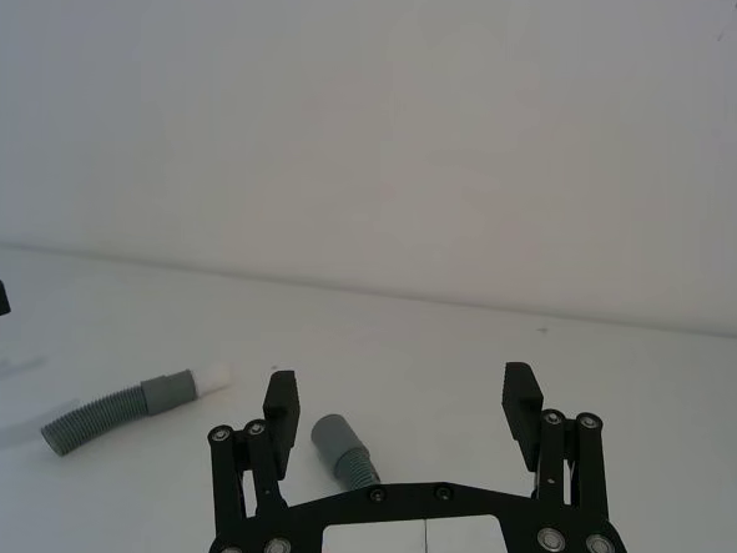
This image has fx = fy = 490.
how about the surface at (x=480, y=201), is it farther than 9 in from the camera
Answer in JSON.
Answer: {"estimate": true}
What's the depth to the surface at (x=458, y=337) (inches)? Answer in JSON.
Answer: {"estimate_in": 19.0}
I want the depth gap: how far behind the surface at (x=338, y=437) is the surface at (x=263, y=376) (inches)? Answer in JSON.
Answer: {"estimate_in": 4.1}
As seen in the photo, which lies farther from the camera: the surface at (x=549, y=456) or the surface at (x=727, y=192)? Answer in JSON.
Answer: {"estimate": "surface at (x=727, y=192)"}
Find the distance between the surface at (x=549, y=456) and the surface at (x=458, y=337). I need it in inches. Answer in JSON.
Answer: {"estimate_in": 14.0}
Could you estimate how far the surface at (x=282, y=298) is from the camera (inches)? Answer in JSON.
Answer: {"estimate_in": 21.7}
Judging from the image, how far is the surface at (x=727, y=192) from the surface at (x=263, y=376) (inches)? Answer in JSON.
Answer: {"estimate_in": 18.2}
